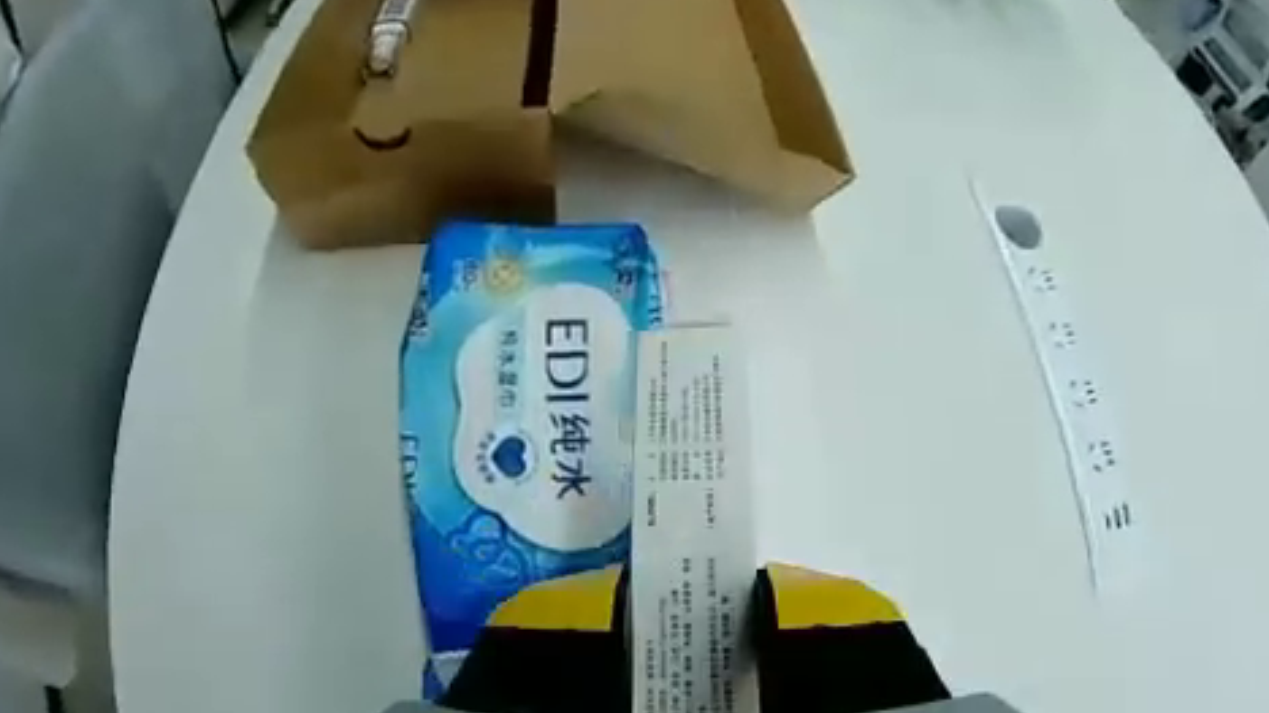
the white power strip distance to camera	31.5 centimetres
